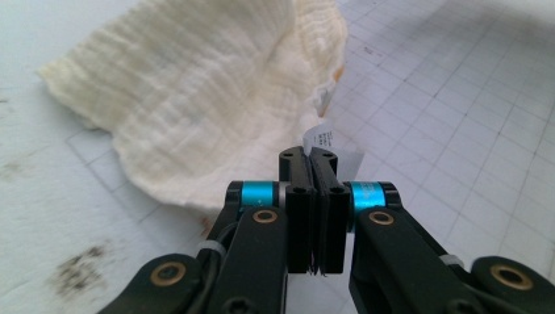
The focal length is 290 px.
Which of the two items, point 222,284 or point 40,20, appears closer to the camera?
point 222,284

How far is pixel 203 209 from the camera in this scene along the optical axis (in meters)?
0.12

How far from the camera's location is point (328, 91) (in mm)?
172

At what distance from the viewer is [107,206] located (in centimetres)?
14.2

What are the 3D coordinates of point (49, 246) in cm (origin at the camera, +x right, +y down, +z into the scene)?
(-10.4, 4.1, 12.9)

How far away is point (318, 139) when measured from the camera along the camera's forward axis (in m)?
0.12

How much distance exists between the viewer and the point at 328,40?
0.621 feet

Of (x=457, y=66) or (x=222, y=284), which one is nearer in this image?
(x=222, y=284)

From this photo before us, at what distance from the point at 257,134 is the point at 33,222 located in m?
0.12

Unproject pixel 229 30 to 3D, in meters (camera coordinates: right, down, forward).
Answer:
(-0.027, -0.071, 0.161)

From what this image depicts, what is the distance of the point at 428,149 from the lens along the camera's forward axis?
181 mm

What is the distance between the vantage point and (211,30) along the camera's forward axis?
0.508 feet

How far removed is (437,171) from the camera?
0.17 m

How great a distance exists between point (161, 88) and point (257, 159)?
66 millimetres

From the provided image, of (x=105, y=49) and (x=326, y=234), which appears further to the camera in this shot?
(x=105, y=49)

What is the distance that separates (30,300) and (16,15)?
8.90 inches

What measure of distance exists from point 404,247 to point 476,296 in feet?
0.05
